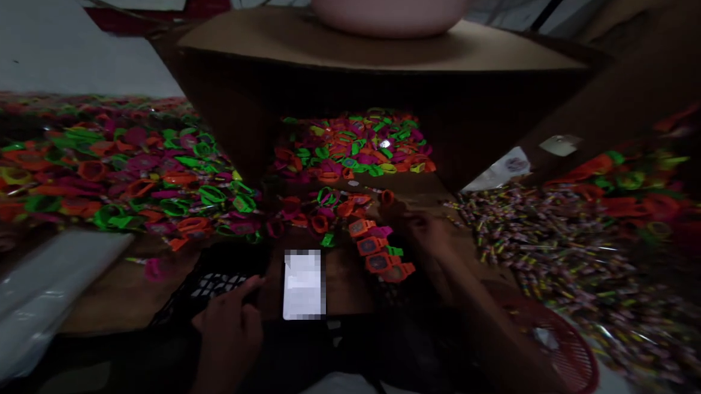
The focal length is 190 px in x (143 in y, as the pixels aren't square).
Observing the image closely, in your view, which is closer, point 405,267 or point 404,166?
point 405,267

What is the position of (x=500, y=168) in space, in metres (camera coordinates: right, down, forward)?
(0.343, -0.087, 0.456)

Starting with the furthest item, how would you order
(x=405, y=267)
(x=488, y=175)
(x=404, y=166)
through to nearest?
(x=404, y=166), (x=488, y=175), (x=405, y=267)

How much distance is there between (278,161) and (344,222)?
0.272 metres

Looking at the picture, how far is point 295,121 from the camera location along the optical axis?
0.522 meters

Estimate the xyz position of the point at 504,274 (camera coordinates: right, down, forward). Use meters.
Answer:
(0.304, 0.205, 0.381)

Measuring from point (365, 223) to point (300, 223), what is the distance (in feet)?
0.459

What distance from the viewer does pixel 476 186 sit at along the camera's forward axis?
486mm

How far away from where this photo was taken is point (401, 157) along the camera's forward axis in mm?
567

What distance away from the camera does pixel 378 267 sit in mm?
275

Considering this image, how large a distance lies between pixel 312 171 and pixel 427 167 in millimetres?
327

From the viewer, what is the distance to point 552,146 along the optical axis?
42.6 cm

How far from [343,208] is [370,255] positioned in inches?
6.55

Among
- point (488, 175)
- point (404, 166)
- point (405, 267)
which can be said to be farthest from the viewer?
point (404, 166)

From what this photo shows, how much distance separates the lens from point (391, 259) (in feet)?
0.903

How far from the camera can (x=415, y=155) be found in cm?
57.4

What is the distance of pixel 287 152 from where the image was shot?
498 millimetres

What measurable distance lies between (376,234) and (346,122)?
0.448m

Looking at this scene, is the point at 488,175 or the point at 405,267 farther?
the point at 488,175

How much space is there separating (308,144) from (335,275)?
43.2cm

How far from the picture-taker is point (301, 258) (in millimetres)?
330

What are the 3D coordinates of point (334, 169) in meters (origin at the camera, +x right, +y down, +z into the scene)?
(-0.043, -0.097, 0.507)
